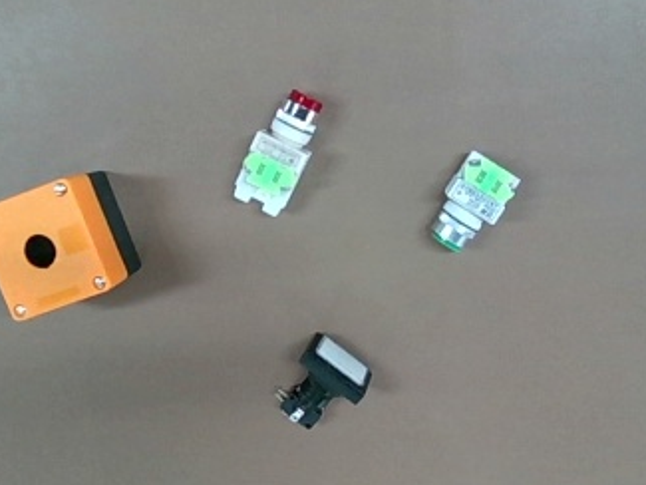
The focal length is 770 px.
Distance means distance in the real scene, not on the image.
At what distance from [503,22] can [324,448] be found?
1.086ft

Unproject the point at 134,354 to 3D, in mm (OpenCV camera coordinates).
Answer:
(-140, 83, 578)

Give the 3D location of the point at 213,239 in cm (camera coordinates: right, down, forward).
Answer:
(-7.8, -0.2, 55.6)

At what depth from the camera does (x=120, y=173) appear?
552mm

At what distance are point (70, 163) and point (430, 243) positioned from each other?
26.3 centimetres

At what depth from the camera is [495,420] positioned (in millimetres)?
563

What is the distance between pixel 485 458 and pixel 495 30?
0.31 meters

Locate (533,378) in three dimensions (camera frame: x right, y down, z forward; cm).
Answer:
(15.2, 9.8, 55.4)

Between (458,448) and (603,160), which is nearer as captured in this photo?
(603,160)

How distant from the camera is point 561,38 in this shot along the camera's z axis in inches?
20.02

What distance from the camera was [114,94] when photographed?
0.54 meters

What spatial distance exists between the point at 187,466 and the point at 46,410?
0.12 metres

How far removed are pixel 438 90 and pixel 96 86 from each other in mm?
238

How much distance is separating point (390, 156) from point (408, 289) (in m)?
0.10

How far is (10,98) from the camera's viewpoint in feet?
1.80

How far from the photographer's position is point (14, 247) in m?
0.50

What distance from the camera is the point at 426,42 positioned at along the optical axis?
1.695 feet

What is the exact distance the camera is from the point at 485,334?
551 mm

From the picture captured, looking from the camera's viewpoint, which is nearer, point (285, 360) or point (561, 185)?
point (561, 185)

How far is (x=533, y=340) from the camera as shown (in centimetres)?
54.9

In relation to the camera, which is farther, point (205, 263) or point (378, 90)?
point (205, 263)
